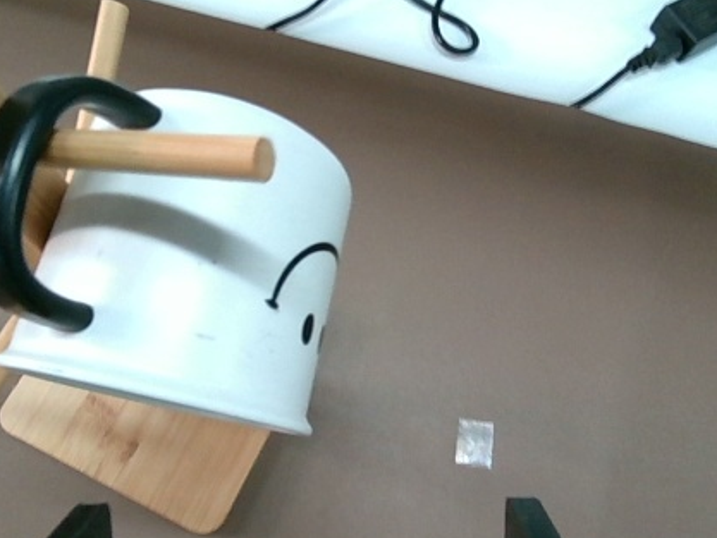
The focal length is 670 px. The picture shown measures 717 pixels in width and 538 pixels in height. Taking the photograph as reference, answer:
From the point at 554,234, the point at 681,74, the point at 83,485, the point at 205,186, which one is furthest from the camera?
the point at 681,74

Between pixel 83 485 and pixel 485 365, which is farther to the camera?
pixel 485 365

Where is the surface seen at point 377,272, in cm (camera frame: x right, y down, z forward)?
(1.4, 0.2, 48.4)

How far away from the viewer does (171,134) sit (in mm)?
143

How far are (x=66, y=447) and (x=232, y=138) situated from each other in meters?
0.352

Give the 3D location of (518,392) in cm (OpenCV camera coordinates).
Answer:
(11.0, 8.5, 46.1)

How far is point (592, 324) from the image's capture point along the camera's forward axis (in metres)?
0.483

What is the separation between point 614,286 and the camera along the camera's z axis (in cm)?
49.4

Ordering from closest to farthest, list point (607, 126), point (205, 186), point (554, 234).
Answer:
1. point (205, 186)
2. point (554, 234)
3. point (607, 126)

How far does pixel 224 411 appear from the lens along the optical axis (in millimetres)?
169

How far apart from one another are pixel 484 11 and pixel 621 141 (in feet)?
0.554

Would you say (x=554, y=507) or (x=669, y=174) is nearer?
(x=554, y=507)

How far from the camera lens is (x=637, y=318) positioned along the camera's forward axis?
19.17 inches

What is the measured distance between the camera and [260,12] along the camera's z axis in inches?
22.37

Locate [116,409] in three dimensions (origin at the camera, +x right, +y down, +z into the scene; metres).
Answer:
(-0.156, 0.091, 0.427)

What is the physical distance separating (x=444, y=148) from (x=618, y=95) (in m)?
0.169

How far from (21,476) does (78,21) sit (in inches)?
14.14

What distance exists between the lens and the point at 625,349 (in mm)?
478

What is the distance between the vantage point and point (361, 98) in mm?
535

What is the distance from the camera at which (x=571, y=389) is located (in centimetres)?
46.4

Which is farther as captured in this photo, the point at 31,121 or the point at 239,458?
the point at 239,458

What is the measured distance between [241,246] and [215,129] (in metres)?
0.034

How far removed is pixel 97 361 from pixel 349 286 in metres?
0.322
